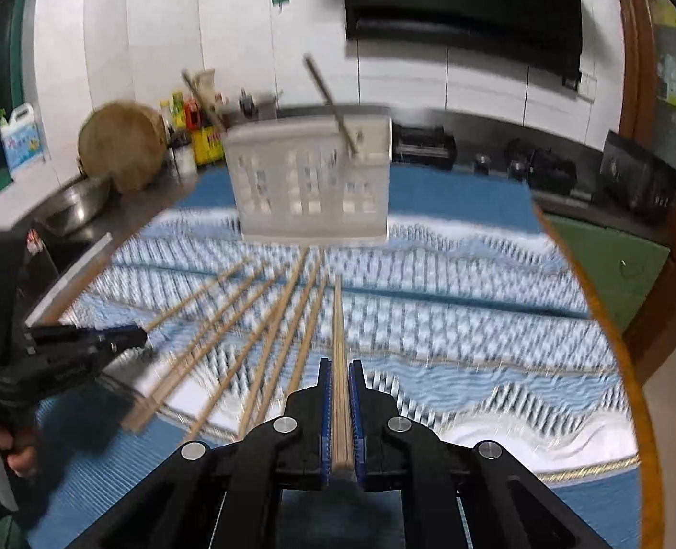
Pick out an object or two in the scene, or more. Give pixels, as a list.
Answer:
- chopstick [338,332]

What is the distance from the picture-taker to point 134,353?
0.777 ft

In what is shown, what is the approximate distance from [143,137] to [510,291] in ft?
2.901

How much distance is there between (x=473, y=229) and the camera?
379 mm

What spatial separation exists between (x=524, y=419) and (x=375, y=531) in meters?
0.136

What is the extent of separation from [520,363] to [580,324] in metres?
0.110

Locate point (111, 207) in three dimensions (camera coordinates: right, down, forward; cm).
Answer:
(-64.6, -20.5, 64.7)

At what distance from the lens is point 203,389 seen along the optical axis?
0.210 meters

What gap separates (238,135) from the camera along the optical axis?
288 millimetres

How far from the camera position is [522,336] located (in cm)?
23.3

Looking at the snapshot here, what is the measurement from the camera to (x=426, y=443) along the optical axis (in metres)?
0.065

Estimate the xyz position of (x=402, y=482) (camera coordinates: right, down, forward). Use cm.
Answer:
(1.6, 5.1, 5.9)

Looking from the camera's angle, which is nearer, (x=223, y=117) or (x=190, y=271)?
(x=190, y=271)

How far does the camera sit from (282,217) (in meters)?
0.349

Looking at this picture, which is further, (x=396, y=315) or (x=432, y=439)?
(x=396, y=315)

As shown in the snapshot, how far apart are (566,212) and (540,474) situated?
69.6cm

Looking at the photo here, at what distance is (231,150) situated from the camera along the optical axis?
0.302 m

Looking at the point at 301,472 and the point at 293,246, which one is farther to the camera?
the point at 293,246
